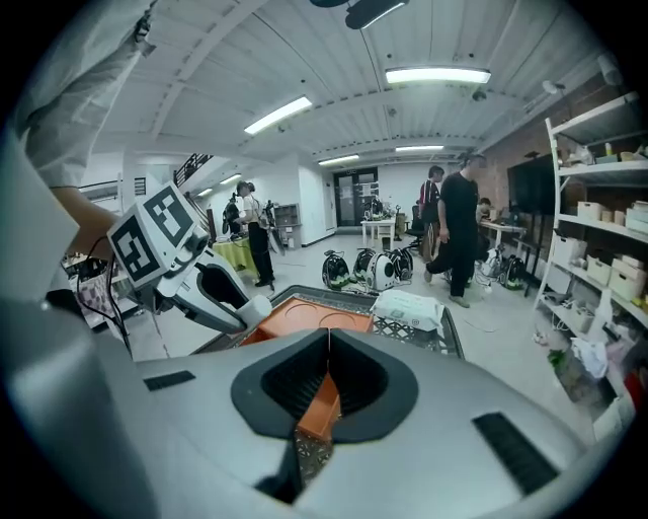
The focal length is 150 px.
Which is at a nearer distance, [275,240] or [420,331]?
[420,331]

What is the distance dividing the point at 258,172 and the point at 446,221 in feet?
17.611

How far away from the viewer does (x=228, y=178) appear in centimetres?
460.2

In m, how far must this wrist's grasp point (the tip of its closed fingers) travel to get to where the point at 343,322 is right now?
0.249

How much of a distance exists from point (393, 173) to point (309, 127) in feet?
10.837

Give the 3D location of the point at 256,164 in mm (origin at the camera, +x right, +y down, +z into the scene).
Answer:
(-2359, -2988, 4343)

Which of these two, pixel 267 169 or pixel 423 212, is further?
pixel 267 169

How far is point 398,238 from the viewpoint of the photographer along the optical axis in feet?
15.232

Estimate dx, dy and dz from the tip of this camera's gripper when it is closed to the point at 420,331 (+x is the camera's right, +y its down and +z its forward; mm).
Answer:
(261, 158, 249)

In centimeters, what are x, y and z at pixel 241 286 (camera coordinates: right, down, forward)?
(-13.3, 4.8, 21.4)

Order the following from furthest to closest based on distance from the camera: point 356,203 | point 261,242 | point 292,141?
1. point 356,203
2. point 292,141
3. point 261,242

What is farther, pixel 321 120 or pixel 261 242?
pixel 321 120

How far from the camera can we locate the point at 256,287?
223.4cm

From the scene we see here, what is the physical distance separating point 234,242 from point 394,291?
2102mm

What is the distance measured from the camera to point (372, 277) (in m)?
1.820

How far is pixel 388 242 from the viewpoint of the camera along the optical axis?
11.682ft

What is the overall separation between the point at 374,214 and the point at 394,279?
1.314 metres

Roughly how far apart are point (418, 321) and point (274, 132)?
12.871 ft

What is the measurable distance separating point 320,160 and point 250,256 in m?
3.782

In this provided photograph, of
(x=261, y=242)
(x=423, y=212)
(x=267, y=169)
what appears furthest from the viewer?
(x=267, y=169)

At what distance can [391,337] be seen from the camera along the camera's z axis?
361 mm

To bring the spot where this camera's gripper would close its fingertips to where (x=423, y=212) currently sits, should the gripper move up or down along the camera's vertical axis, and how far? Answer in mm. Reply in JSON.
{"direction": "up", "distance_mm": 813}

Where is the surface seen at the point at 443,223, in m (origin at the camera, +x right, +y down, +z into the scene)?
(1.125, -0.307, 1.259)

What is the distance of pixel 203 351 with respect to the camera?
0.322 meters

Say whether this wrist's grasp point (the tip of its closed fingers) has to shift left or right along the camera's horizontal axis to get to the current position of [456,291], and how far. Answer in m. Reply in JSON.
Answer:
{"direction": "right", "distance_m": 1.417}

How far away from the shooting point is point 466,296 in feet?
4.557

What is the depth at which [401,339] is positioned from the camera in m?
0.348
